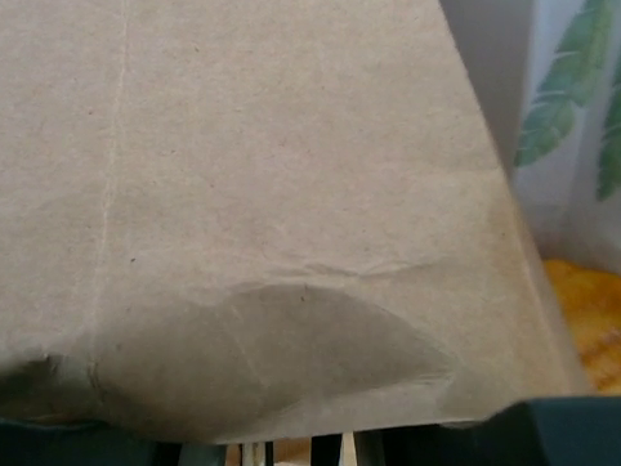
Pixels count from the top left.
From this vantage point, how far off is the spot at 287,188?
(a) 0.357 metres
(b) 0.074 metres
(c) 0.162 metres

b

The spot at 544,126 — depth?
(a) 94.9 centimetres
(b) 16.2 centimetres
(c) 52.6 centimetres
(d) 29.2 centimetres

b

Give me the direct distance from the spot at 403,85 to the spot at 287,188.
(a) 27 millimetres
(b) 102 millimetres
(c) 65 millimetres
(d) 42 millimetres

a

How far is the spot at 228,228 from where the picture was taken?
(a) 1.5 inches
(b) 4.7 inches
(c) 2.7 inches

c

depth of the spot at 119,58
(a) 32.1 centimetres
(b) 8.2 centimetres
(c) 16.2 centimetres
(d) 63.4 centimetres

b

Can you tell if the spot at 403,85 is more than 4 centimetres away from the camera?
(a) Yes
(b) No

a

